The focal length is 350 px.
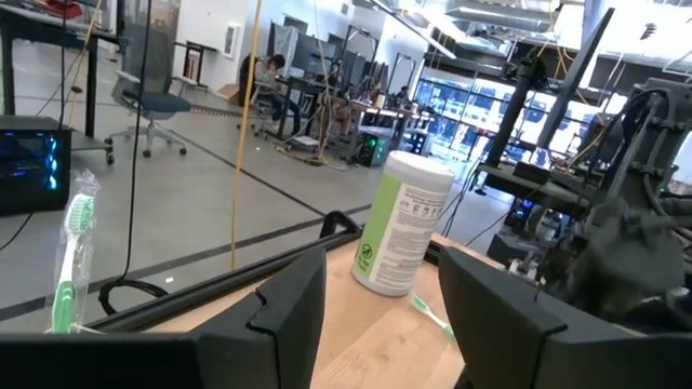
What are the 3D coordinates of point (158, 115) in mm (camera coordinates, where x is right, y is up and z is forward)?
(-1724, 752, 3150)

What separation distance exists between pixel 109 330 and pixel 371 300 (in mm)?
328

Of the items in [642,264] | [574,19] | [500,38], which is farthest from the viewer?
[500,38]

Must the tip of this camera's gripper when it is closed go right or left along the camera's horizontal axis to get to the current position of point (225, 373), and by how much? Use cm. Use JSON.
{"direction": "left", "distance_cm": 2.5}

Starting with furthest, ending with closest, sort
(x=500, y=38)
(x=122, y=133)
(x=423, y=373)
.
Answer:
(x=500, y=38) > (x=122, y=133) > (x=423, y=373)

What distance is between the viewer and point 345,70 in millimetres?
4721

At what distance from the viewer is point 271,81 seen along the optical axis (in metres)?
4.715

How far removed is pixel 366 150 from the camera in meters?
4.916

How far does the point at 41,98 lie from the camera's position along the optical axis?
261.6cm

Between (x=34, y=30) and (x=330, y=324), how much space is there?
2.861 metres

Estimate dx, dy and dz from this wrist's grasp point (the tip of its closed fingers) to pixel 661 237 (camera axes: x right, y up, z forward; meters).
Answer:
(0.247, -0.013, 0.175)

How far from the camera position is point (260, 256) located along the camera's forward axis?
212.7 centimetres

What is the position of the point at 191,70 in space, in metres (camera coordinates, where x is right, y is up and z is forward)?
(-2.522, 2.047, 5.593)

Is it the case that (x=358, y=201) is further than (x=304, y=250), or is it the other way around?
(x=358, y=201)

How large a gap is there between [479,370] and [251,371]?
5.6 centimetres

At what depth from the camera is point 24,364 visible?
0.119ft

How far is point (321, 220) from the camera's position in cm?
286.0

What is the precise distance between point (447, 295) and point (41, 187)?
2457 millimetres

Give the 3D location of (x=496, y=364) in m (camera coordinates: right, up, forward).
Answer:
(0.031, -0.035, 0.073)

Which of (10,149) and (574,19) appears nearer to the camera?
(10,149)

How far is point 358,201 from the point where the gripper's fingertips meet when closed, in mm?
3470

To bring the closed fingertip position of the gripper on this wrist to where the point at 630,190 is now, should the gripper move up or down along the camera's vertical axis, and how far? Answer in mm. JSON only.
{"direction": "up", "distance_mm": 27}

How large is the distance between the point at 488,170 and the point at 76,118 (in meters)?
3.181

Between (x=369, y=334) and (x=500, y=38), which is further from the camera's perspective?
(x=500, y=38)

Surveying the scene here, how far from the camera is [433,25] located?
5205 mm

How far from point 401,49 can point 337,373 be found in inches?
217.29

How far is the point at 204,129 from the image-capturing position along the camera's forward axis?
14.662 ft
